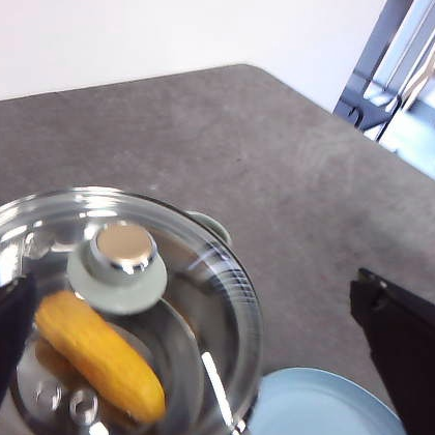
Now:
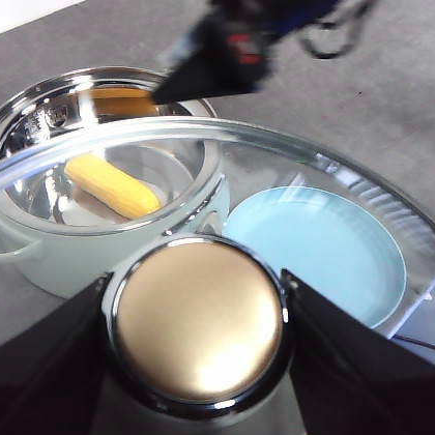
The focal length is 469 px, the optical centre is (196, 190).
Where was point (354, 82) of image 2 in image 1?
[348, 240]
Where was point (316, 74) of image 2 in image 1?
[309, 224]
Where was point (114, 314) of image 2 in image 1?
moved
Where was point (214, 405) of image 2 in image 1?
moved
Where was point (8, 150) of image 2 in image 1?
out of view
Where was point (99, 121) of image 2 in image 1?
[94, 259]
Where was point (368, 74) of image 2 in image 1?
[360, 233]
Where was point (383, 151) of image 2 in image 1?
hidden
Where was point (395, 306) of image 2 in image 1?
out of view
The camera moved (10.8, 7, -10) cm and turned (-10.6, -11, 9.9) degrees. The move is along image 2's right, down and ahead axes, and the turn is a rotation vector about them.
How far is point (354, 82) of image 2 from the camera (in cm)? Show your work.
In image 1: (348, 240)
Lens distortion: small
Corrected for the turn = (348, 240) rotated by (10.6, 11, -9.9) degrees = (455, 116)
Disparity in x = 455 - 354 = 101 px
Pixels from centre = 455 - 196 = 259 px
Depth = (focal length · move right - pixels from centre · move ahead) / disparity = (469 · 10.8 - 259 · (-10)) / 101 = (5065.2 - (-2590)) / 101 = 7655.2 / 101 = 75.8 cm
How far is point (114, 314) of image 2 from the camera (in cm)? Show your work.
In image 1: it moved, so can't triangulate
Estimated depth ≈ 10.2 cm
